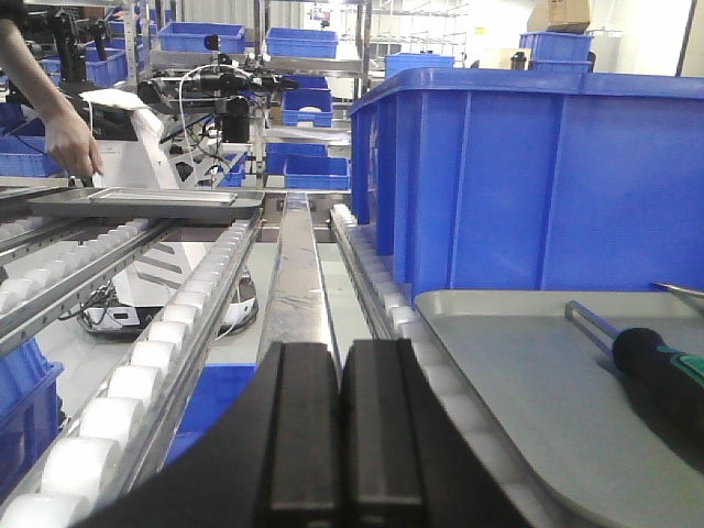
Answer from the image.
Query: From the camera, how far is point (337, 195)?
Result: Point (337, 195) is at a depth of 110.7 cm.
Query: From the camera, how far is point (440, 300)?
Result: Point (440, 300) is at a depth of 38.2 cm.
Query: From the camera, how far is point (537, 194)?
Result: Point (537, 194) is at a depth of 38.5 cm.
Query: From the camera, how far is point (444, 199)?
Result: Point (444, 199) is at a depth of 38.2 cm.
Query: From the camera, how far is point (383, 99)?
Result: Point (383, 99) is at a depth of 54.7 cm.
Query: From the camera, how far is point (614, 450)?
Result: Point (614, 450) is at a depth of 23.2 cm.
